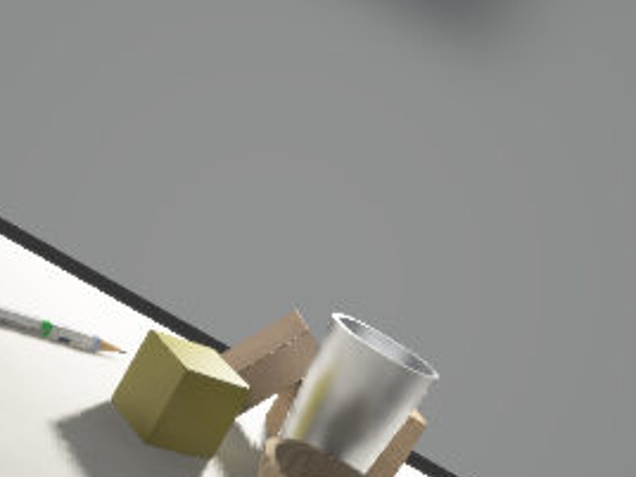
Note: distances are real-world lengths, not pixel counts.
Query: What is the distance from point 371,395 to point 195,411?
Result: 10cm
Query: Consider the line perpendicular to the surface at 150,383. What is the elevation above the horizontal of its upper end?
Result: 0°
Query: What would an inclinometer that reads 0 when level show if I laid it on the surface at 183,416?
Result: 90°
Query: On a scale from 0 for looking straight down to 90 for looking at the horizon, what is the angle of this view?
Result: 85°
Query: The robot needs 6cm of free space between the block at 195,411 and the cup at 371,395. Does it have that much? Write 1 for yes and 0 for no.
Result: 0
